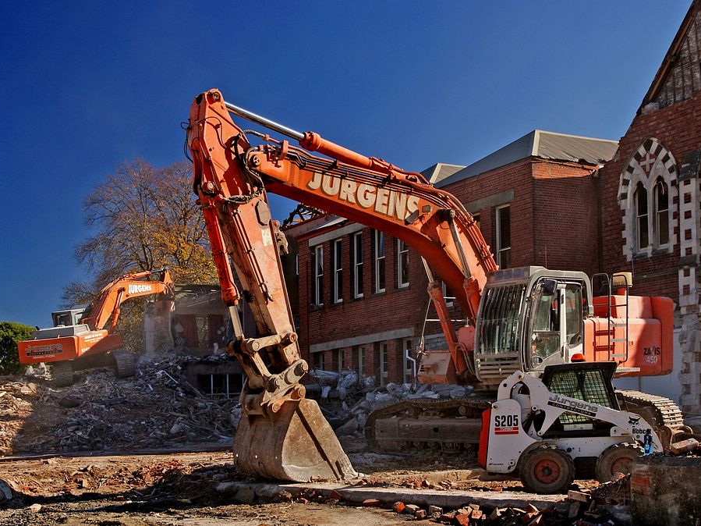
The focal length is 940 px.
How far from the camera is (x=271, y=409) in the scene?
12.5m

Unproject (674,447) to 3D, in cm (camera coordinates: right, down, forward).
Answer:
(311, 177, 905)

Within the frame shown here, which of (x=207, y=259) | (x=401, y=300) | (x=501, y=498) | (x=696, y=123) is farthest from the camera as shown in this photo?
(x=207, y=259)

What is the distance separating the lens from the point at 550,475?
11.5 metres

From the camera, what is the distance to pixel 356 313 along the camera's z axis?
31.4 m

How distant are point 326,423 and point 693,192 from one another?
11.6m

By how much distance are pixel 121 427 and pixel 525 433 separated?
1626 centimetres

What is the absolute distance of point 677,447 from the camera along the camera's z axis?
349 inches

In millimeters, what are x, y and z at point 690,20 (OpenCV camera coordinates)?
(7693, -5479, 21359)

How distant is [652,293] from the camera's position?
21.5 metres

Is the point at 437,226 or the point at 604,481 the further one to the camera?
the point at 437,226

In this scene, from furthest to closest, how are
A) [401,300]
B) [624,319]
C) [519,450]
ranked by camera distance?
[401,300] → [624,319] → [519,450]

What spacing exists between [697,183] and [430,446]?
8.63 m

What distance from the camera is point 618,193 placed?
22784mm

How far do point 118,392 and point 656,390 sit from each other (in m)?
16.0

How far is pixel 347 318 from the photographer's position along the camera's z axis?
32063mm

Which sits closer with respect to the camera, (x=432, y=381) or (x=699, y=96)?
(x=432, y=381)

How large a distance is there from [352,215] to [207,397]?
668 inches

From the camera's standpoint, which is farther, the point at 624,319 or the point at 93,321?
the point at 93,321

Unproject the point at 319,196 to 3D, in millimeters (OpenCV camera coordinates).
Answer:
(-457, -976, 13829)

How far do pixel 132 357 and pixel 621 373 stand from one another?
817 inches

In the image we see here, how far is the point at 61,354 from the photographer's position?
30207 millimetres

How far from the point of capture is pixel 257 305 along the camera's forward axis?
12862 millimetres
